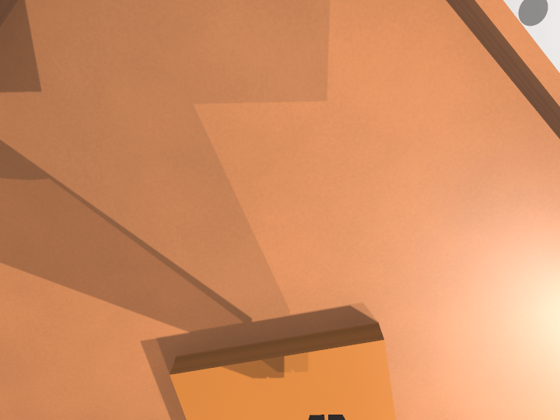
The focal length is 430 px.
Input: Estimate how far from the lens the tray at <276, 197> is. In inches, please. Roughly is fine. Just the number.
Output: 5
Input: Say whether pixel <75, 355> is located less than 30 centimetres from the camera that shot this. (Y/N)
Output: Y.
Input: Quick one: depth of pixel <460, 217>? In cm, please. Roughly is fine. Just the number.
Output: 12
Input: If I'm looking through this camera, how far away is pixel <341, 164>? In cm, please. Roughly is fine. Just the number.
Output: 11
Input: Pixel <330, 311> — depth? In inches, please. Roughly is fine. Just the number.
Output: 5
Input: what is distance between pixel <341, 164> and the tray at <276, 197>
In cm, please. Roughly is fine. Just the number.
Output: 2
